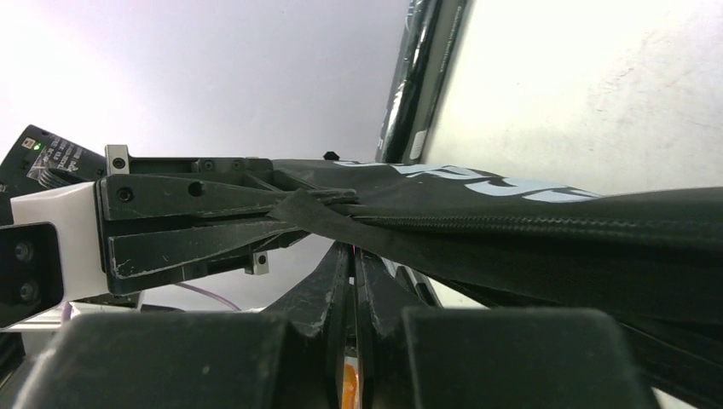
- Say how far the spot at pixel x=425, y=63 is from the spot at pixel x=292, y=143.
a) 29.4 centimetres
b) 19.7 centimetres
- a
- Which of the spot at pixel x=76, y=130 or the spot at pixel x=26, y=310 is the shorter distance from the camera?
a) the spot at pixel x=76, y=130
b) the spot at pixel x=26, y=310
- b
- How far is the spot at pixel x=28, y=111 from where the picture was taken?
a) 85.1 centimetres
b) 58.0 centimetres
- b
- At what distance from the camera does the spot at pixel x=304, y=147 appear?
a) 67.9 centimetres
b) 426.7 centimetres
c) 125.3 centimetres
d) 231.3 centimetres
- a
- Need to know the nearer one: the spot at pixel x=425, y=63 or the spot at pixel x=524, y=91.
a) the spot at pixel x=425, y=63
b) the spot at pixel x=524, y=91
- b
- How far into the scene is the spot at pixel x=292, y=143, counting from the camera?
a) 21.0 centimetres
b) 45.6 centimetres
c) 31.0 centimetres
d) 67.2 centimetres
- d
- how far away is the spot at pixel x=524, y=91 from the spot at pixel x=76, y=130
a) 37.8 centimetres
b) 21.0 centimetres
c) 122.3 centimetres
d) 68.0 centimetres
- d
